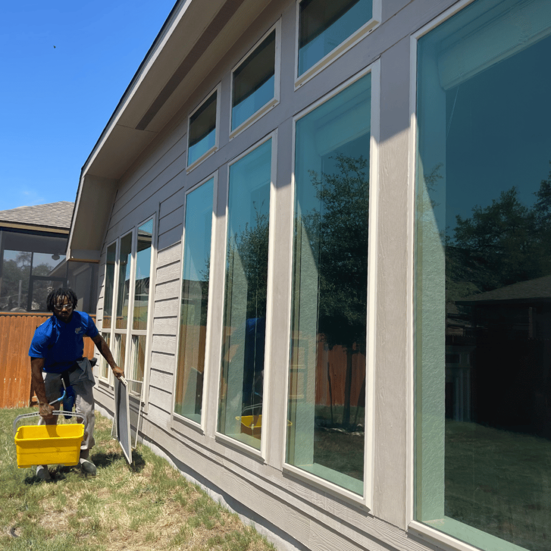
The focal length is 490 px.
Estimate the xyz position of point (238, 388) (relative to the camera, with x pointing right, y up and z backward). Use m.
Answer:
(-0.30, -0.92, -4.03)

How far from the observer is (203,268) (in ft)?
16.2

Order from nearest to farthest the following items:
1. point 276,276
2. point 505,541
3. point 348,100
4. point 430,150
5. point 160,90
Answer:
1. point 505,541
2. point 430,150
3. point 348,100
4. point 276,276
5. point 160,90

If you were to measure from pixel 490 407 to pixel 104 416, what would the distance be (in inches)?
295

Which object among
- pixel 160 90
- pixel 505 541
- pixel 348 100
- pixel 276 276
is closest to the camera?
pixel 505 541

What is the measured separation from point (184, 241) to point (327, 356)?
289 cm

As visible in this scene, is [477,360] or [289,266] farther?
[289,266]

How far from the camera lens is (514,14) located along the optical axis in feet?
6.70

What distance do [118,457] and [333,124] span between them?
429 centimetres

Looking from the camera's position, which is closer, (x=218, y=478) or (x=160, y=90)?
(x=218, y=478)

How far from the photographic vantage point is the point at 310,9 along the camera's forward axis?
3467mm

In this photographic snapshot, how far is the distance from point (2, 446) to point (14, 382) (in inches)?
160

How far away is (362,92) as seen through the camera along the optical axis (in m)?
2.84

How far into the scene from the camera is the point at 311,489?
290cm

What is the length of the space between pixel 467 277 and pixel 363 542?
142 centimetres

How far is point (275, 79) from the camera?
12.5 feet

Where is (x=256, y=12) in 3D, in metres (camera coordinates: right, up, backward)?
(-0.16, 2.20, -4.13)

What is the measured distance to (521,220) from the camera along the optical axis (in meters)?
1.92

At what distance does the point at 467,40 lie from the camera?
2.22 metres

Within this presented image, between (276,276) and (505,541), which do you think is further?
(276,276)

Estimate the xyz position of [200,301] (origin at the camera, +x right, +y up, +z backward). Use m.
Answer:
(-0.74, -0.26, -4.90)

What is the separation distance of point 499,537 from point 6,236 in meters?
14.5

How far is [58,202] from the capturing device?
16812 millimetres
